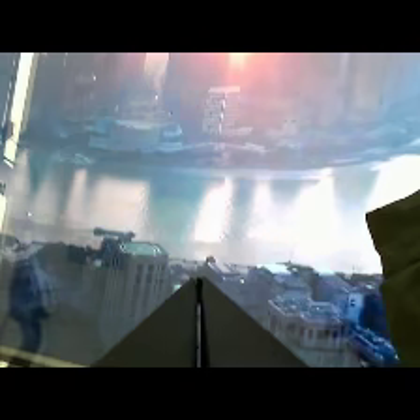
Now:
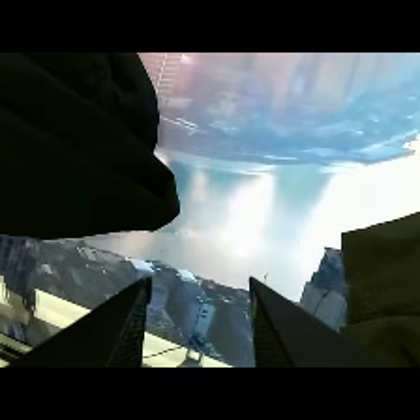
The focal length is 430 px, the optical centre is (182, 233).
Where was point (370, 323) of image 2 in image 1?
[405, 271]
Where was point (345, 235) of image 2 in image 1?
[370, 214]
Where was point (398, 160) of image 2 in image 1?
[397, 154]
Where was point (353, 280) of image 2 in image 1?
[382, 247]
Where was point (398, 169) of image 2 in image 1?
[399, 161]
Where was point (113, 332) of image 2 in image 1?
on the gripper
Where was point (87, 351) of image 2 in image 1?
on the gripper
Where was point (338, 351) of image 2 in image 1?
on the gripper
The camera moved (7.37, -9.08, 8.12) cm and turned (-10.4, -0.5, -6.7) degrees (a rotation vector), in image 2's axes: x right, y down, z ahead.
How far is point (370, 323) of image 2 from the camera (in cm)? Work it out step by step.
Match in image 1: (405, 271)
Lens distortion: small
Corrected for the turn = (405, 271) rotated by (10.4, 0.5, 6.7) degrees = (407, 219)
Shift in y = 219 - 323 = -104 px
Pixels from centre = 219 - 233 = -14 px
Depth = (focal length * move down - pixels from centre * move ahead) / shift = (430 * (-9.08) - (-14) * 8.12) / (-104) = (-3904.4 - (-113.68)) / (-104) = -3790.72 / (-104) = 36.4 cm
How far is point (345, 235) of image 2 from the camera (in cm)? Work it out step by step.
Match in image 1: (370, 214)
Lens distortion: small
Corrected for the turn = (370, 214) rotated by (10.4, 0.5, 6.7) degrees = (384, 157)
Shift in y = 157 - 235 = -78 px
Pixels from centre = 157 - 233 = -76 px
Depth = (focal length * move down - pixels from centre * move ahead) / shift = (430 * (-9.08) - (-76) * 8.12) / (-78) = (-3904.4 - (-617.12)) / (-78) = -3287.28 / (-78) = 42.1 cm
